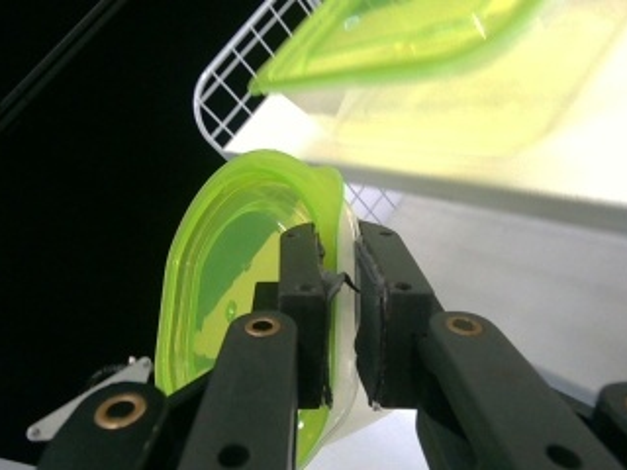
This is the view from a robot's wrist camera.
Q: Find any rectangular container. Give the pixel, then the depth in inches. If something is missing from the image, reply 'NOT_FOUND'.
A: (434, 67), 5.1in
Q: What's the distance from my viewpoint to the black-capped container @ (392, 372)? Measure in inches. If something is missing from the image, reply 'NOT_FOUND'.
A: NOT_FOUND
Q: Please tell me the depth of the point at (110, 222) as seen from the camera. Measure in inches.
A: About 44.5in.
